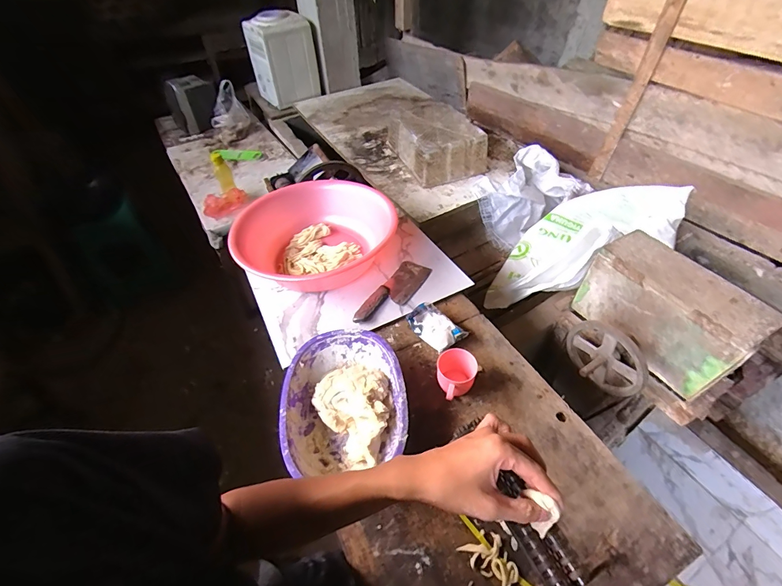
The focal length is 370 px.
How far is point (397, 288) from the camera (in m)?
0.900
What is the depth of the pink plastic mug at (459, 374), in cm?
72.2
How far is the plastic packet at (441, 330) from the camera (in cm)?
83.3
